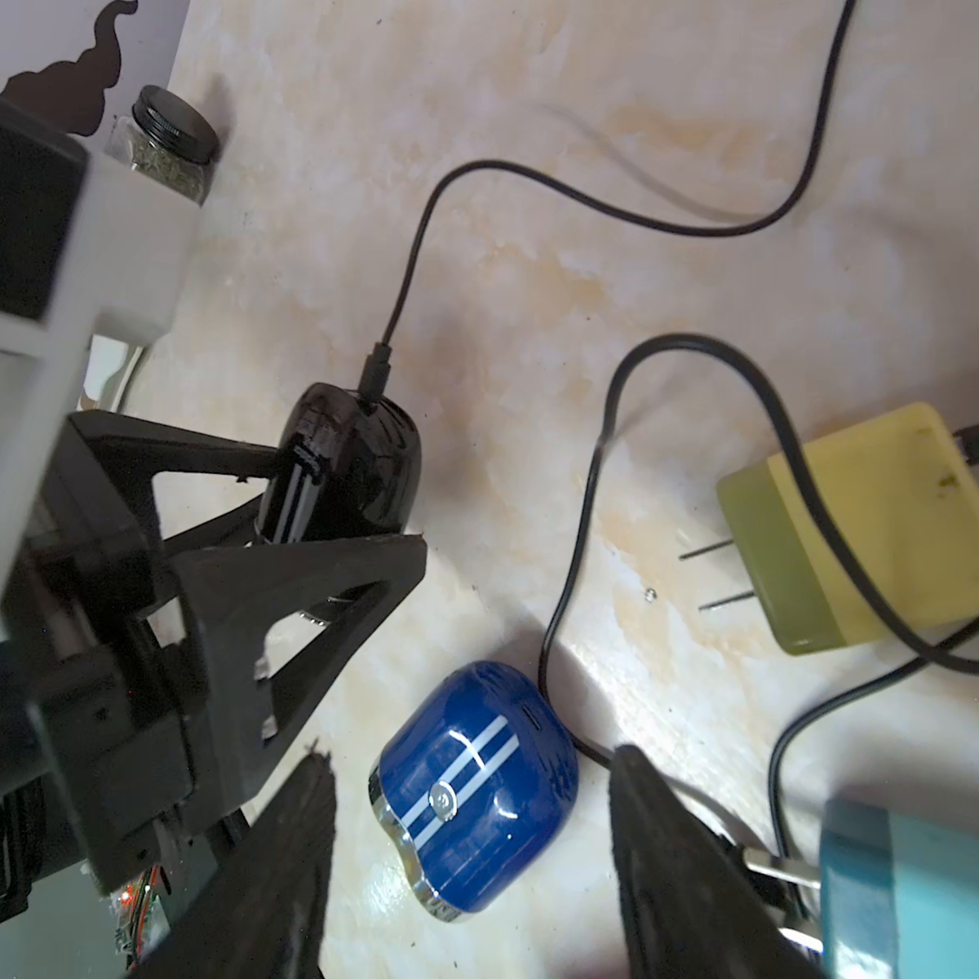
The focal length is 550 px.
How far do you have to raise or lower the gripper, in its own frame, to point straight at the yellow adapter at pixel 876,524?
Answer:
up: 2.7 centimetres
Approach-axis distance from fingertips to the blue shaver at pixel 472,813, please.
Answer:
4.3 centimetres
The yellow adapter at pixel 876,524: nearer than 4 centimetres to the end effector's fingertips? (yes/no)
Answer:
no
